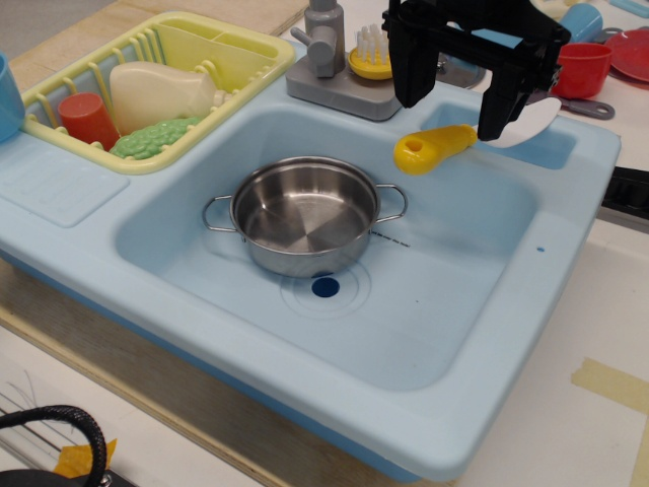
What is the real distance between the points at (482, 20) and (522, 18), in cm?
2.0
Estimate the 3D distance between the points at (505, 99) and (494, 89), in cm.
0.8
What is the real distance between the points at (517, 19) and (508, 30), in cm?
1.0
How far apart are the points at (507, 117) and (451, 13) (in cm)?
5.9
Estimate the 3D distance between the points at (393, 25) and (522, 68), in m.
0.073
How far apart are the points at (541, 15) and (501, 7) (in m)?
0.019
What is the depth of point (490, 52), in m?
0.309
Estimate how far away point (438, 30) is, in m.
0.324
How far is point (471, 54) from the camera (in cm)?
31.7
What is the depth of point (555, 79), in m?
0.301
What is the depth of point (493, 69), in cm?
30.6
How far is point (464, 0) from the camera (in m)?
0.292
